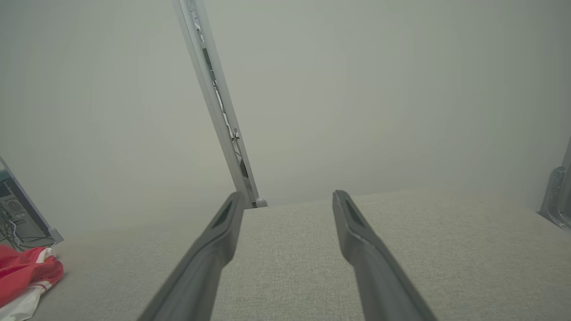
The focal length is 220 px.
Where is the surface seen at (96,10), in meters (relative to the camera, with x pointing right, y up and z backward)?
(-0.527, 0.469, -0.584)

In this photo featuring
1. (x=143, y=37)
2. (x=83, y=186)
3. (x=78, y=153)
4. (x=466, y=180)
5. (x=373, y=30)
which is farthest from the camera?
(x=83, y=186)

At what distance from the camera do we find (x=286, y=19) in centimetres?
55.7

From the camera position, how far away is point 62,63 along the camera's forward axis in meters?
0.653

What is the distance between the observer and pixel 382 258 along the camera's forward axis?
0.069 metres

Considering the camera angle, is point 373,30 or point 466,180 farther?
point 466,180

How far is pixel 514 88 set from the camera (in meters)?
0.547

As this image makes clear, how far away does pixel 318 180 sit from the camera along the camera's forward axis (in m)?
0.743

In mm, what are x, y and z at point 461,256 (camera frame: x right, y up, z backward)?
(217, -97, -265)

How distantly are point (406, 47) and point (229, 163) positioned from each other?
60.8 centimetres

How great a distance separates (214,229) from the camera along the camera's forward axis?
3.29 inches

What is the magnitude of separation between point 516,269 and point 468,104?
0.518 meters

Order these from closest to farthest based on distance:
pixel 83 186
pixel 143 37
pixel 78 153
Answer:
pixel 143 37, pixel 78 153, pixel 83 186

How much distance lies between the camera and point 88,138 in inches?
29.75

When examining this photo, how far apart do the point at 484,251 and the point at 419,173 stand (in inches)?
18.39

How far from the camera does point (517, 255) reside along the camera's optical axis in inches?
9.89

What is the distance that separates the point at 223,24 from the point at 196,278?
691mm

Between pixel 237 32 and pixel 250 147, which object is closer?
pixel 237 32

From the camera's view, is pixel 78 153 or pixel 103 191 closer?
pixel 78 153

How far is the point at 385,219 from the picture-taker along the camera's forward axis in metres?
0.361

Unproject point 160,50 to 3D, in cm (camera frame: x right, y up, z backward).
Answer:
(-35.4, 36.2, -61.5)

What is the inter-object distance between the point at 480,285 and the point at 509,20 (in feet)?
2.121

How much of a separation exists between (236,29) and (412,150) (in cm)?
60.7
